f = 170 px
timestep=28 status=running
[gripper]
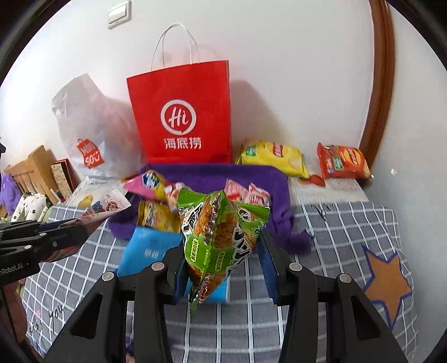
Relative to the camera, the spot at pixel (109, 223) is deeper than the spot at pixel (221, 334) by 0.095 m.
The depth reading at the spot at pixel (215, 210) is 0.077 m.
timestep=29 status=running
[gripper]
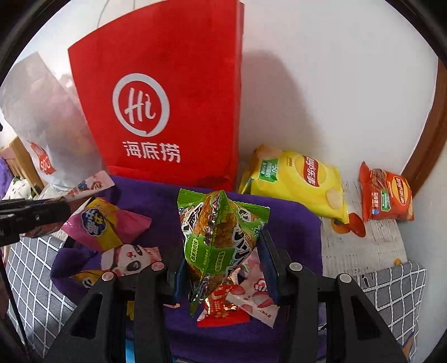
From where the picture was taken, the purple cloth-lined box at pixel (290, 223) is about 0.216 m away.
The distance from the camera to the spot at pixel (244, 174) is 0.264 m.
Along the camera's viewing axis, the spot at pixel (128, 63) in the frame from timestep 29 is 0.121 m out.
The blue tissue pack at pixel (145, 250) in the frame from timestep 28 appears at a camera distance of 0.210 m.
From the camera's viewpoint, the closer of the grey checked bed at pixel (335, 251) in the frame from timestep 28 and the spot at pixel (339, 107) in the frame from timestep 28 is the grey checked bed at pixel (335, 251) in the frame from timestep 28.
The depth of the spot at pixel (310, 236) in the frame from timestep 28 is 0.279 m.
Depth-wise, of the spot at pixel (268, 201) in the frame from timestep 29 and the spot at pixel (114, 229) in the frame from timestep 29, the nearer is the spot at pixel (114, 229) in the frame from timestep 29.
